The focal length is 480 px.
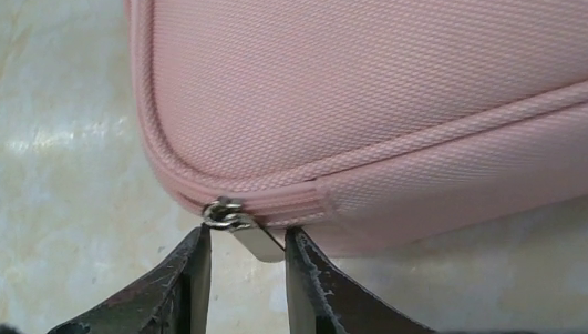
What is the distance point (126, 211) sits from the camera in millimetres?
255

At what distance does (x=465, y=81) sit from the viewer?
11.6 cm

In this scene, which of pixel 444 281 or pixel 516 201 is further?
pixel 444 281

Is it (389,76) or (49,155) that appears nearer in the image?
(389,76)

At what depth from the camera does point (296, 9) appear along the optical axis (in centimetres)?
13.5

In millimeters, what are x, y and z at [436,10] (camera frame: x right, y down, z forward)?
(35, -38, 120)

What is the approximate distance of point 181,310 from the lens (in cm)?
8.8

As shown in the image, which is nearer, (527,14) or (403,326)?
(403,326)

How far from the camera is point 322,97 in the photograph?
12.7 cm

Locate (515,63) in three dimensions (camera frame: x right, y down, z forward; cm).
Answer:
(5.1, -2.4, 11.3)

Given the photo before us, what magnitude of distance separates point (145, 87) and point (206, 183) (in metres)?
0.039

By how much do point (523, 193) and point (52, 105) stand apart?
275 mm

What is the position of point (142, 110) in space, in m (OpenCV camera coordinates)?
(-0.047, -0.018, 0.146)

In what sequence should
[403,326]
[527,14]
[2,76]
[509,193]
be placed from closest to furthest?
[403,326] < [527,14] < [509,193] < [2,76]

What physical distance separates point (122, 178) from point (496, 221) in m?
0.189

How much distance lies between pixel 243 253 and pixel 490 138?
0.137 metres

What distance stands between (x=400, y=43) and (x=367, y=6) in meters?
0.015

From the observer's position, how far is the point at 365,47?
0.125m

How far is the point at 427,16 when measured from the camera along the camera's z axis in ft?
0.396

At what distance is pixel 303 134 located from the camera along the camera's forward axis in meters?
0.127

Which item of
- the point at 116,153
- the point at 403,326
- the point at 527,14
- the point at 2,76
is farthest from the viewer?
the point at 2,76

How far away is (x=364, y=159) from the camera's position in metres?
0.123

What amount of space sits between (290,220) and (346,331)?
65 millimetres
